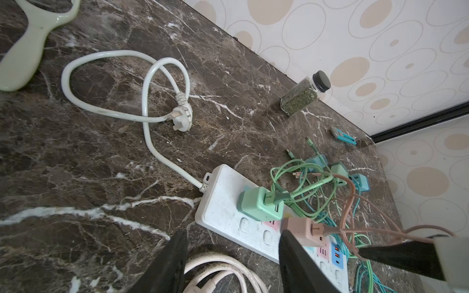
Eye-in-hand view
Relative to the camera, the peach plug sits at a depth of 218 millimeters.
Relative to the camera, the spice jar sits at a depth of 360 millimeters.
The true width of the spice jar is 53 millimeters.
